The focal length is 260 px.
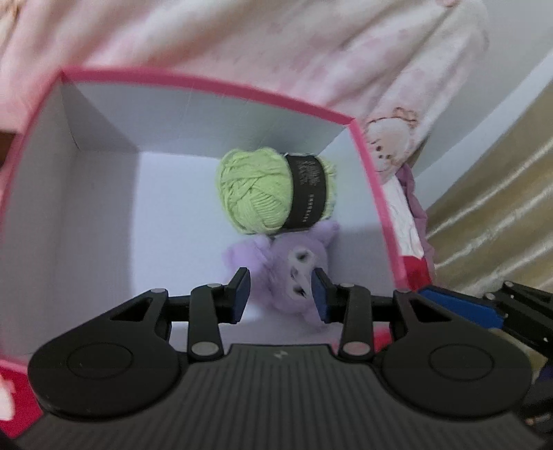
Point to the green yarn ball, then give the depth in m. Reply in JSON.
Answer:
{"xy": [263, 190], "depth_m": 0.223}

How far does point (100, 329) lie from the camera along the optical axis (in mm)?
56

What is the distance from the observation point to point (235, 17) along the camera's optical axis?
163 millimetres

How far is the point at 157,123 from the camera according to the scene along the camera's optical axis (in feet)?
0.677

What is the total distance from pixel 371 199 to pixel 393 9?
0.662ft

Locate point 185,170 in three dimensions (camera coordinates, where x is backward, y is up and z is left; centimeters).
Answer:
(-25.3, 4.7, 9.8)

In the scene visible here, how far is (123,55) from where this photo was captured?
5.96 inches

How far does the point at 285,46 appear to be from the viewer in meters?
0.200

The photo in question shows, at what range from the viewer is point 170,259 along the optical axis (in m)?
0.214

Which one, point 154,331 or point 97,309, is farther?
point 97,309

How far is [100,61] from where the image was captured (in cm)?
14.4

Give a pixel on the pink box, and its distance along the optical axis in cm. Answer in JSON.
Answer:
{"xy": [214, 85], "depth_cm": 18.5}

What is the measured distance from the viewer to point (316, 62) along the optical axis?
8.65 inches

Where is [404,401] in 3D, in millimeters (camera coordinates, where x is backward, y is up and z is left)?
(-40, -40, -27)

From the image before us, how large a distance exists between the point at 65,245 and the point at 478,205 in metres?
0.758

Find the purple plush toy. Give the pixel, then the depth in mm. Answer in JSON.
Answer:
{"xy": [294, 273], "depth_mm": 239}

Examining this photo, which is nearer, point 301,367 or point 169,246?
point 301,367

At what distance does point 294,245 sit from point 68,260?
0.214m

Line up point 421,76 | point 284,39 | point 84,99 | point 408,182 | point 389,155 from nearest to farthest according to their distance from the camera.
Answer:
point 84,99 → point 284,39 → point 421,76 → point 389,155 → point 408,182

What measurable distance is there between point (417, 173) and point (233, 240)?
797mm
